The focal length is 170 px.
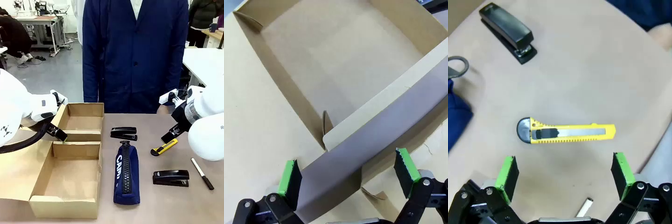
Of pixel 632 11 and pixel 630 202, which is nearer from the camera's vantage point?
pixel 630 202

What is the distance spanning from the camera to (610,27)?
288 mm

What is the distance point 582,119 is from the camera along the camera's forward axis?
257 mm

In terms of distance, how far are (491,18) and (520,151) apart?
20.4 cm

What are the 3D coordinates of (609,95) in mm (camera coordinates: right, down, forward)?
(82, -27, 269)

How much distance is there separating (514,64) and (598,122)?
160 millimetres

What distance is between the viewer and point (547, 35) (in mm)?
267

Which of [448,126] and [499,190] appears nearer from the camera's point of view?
[499,190]

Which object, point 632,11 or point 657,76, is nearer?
point 657,76

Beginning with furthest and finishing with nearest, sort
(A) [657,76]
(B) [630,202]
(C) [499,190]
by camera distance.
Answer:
(A) [657,76]
(C) [499,190]
(B) [630,202]

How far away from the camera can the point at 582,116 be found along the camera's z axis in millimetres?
257

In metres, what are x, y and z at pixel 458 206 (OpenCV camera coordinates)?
(-0.056, 0.053, 0.072)

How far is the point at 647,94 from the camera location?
282 mm

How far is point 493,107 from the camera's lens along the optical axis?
0.24 metres

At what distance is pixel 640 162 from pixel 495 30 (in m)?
0.33

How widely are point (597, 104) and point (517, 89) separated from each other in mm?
125

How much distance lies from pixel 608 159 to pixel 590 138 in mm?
48

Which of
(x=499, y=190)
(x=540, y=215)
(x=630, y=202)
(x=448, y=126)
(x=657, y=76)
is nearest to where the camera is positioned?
(x=630, y=202)

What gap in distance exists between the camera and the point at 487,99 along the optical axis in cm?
23.9

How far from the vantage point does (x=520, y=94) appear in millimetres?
248

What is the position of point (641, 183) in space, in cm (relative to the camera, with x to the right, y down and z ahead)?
(5.0, 4.3, 8.9)

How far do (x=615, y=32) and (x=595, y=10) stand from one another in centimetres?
5.9

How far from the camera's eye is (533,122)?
0.24 metres
